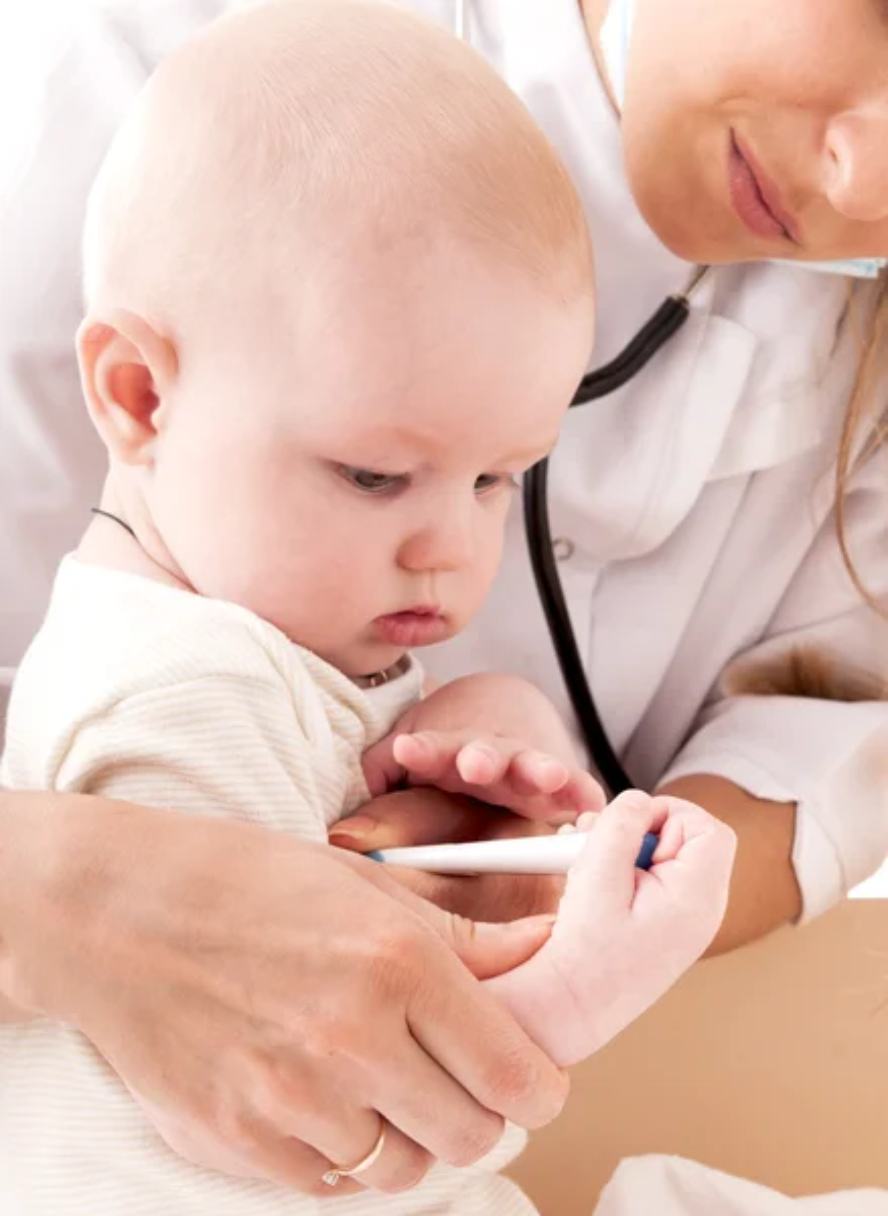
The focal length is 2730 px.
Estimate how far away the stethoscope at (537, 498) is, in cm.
91.8
